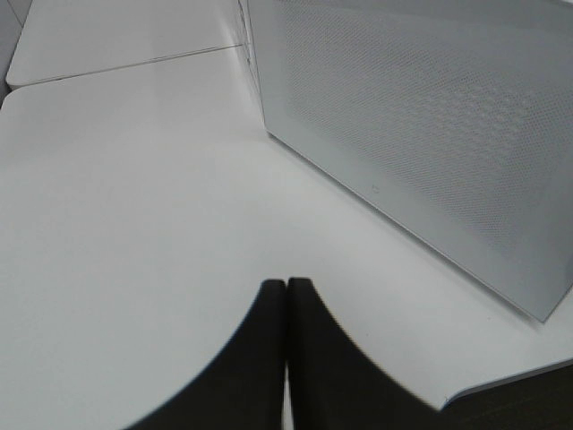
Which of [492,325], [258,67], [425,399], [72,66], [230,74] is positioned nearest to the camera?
[425,399]

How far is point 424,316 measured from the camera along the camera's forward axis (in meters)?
0.379

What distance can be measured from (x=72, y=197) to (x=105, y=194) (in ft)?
0.122

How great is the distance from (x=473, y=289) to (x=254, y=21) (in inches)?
12.74

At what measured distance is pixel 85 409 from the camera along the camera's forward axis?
35.1 cm

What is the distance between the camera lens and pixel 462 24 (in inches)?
10.49

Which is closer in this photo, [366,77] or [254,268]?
[366,77]

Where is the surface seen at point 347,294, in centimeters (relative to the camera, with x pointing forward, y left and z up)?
(39.9, -5.7, -8.9)

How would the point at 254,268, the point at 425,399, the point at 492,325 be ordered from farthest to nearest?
the point at 254,268 > the point at 492,325 > the point at 425,399

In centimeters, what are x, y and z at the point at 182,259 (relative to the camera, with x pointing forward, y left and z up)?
(44.1, 10.2, -6.4)

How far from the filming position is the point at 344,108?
0.400 meters

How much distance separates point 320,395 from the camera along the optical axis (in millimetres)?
67

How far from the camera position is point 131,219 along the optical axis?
0.482 m

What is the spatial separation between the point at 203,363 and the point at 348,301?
134mm

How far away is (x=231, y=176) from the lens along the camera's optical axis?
1.685 ft

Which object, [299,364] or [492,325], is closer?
[299,364]

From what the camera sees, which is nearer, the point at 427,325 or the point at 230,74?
the point at 427,325

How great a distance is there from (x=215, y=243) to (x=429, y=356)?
0.734 feet

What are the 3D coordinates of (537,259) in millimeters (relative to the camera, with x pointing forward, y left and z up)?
(316, -179, -45)

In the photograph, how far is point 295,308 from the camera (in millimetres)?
98

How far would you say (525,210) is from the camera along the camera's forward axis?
30.2cm

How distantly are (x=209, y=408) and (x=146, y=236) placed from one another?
424mm

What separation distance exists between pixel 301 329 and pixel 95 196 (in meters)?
0.476
